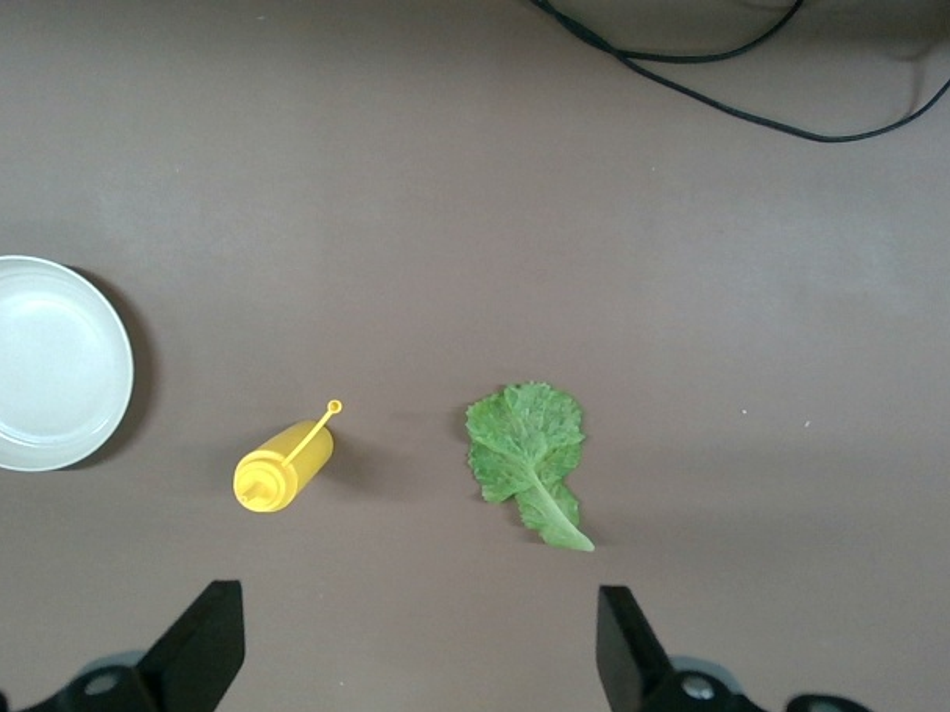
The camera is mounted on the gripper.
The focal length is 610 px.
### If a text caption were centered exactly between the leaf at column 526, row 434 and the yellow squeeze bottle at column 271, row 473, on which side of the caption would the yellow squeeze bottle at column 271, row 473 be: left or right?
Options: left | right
left

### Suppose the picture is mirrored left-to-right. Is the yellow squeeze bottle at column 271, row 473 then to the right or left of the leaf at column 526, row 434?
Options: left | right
right

